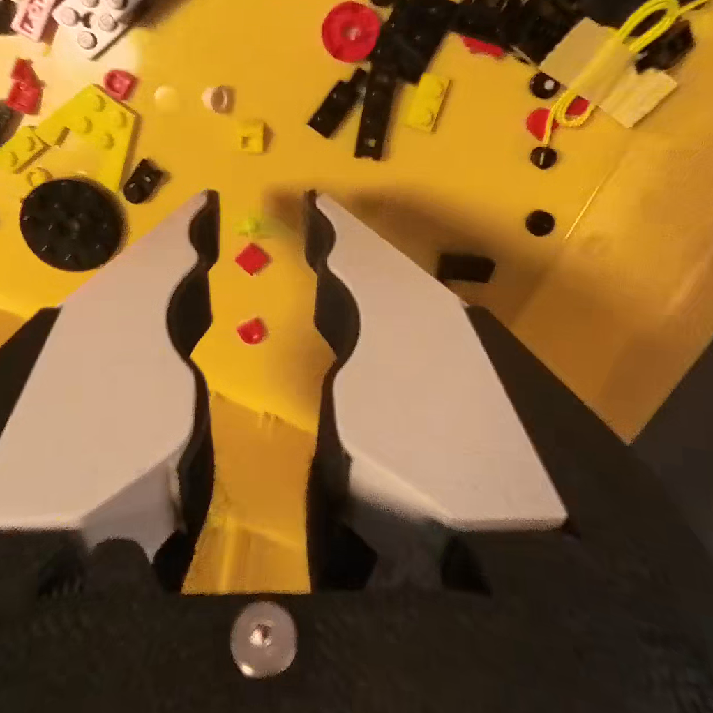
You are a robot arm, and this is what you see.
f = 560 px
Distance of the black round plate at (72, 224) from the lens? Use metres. 0.16m.
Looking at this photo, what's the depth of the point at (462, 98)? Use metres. 0.16m.
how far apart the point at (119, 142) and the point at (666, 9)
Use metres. 0.15m.
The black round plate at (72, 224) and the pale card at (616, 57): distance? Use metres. 0.16m.
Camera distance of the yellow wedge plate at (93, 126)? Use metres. 0.15m.
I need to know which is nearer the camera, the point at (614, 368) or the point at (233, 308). The point at (614, 368).
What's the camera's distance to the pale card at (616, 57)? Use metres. 0.15m.
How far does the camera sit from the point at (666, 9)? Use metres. 0.14m.
